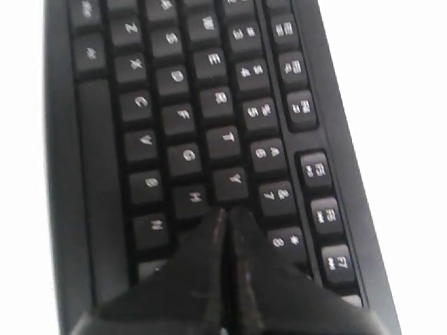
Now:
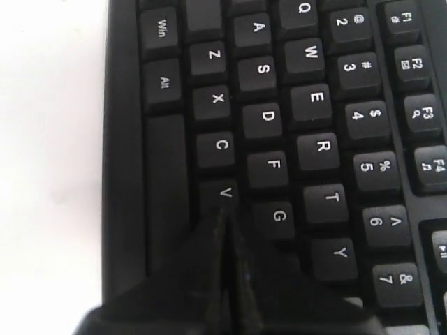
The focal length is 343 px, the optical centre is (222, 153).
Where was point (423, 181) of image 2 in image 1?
[294, 121]
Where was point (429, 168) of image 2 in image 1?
[298, 110]
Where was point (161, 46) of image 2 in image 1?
[87, 24]
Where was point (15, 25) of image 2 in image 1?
out of view
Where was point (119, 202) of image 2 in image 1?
[54, 153]
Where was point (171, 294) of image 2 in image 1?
on the gripper
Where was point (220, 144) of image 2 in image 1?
[138, 101]
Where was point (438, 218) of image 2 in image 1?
[306, 148]
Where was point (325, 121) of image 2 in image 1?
[222, 79]
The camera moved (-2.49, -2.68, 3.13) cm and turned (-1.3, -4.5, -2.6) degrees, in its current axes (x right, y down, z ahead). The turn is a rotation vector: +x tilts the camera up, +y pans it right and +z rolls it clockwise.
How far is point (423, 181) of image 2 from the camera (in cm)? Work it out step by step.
Match in image 1: (294, 121)
Lens distortion: small
With the camera's turn undone = (294, 121) rotated by (1.3, 4.5, 2.6) degrees = (324, 116)
Disparity in x = 324 − 423 = -99 px
Pixels from centre = 324 − 222 = 102 px
Depth = (focal length × move right − pixels from centre × move ahead) ÷ disparity = (343 × (-2.49) − 102 × 3.13) ÷ (-99) = (-854.07 − 319.26) ÷ (-99) = -1173.33 ÷ (-99) = 11.9 cm
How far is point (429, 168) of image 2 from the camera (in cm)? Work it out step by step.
Match in image 1: (298, 110)
Lens distortion: small
With the camera's turn undone = (298, 110) rotated by (1.3, 4.5, 2.6) degrees = (329, 105)
Disparity in x = 329 − 429 = -100 px
Pixels from centre = 329 − 222 = 107 px
Depth = (focal length × move right − pixels from centre × move ahead) ÷ disparity = (343 × (-2.49) − 107 × 3.13) ÷ (-100) = (-854.07 − 334.91) ÷ (-100) = -1188.98 ÷ (-100) = 11.9 cm
